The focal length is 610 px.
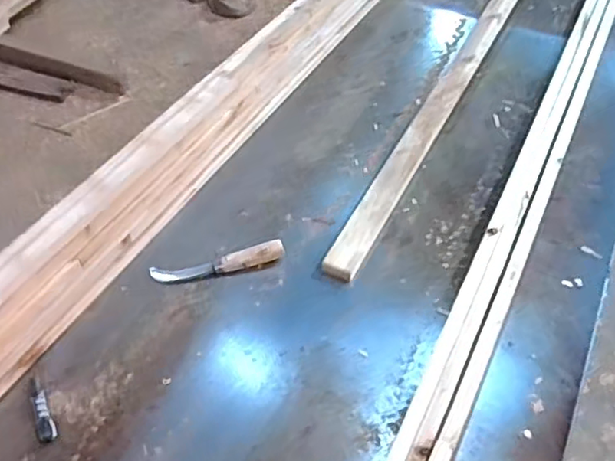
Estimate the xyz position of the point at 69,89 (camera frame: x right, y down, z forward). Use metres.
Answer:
(-0.929, -0.552, 2.373)

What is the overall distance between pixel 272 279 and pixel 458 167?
0.373m

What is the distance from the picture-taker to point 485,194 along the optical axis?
0.927m

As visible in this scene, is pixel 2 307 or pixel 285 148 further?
pixel 285 148

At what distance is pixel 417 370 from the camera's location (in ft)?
2.364

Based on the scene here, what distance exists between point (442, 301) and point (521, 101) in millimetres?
504

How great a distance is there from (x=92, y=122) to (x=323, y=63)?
4.463 ft

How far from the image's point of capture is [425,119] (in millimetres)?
1028

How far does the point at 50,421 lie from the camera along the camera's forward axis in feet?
2.234

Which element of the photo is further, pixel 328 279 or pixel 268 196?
pixel 268 196

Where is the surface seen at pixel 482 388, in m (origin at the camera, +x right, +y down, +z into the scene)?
(0.199, 0.180, 0.692)

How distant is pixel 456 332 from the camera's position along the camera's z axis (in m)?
0.707

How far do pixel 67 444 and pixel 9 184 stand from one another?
5.349 ft

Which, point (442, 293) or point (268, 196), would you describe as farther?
point (268, 196)

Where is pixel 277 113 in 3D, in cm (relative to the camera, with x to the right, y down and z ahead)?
(-5.3, -21.1, 109.7)

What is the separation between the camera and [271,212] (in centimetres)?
90.8

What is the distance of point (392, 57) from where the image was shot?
1219mm

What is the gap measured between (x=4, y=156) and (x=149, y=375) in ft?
5.659

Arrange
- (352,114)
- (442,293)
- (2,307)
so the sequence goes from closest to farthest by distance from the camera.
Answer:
(2,307) → (442,293) → (352,114)

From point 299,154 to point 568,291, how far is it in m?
0.461

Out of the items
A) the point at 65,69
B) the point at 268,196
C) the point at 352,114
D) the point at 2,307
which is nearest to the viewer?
the point at 2,307

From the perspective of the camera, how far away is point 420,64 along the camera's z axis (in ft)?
3.927

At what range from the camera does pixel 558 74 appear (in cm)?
106.9
